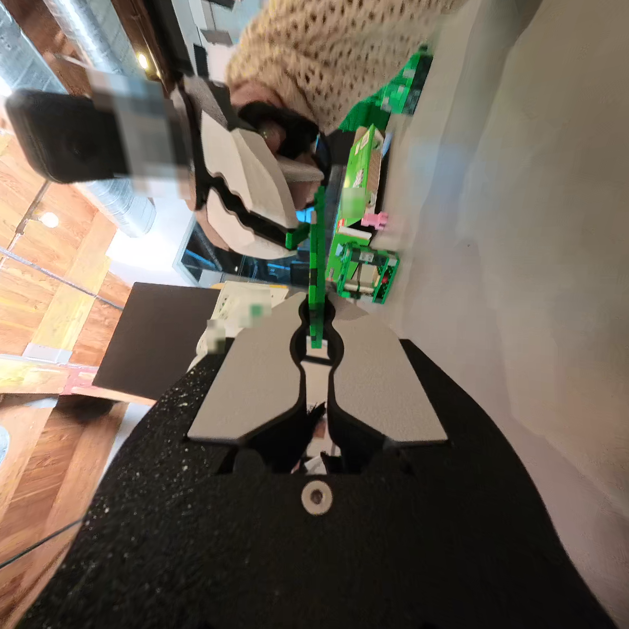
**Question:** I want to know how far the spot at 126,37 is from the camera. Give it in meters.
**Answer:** 2.14

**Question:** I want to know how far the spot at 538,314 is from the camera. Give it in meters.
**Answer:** 0.11

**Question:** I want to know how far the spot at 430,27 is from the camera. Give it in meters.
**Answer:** 0.19

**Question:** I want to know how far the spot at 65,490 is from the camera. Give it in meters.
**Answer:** 3.25

